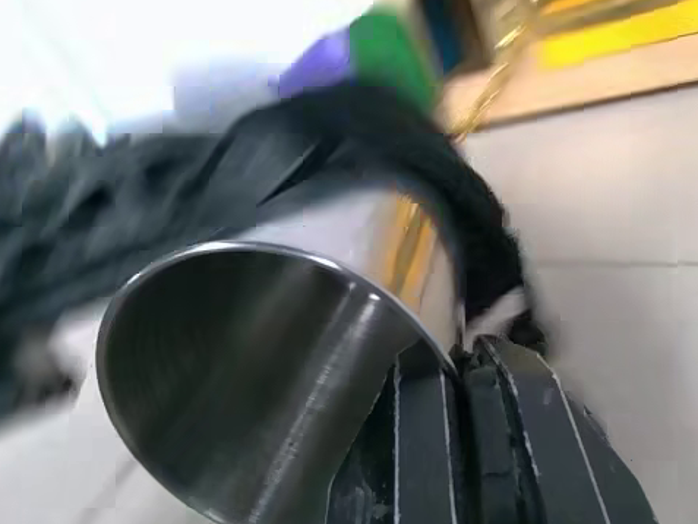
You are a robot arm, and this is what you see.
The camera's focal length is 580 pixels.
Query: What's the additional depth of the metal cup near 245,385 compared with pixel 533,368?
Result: ~4.7cm
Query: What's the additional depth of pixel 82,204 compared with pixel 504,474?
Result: ~5.7cm
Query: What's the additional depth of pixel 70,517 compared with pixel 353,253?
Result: ~18.3cm
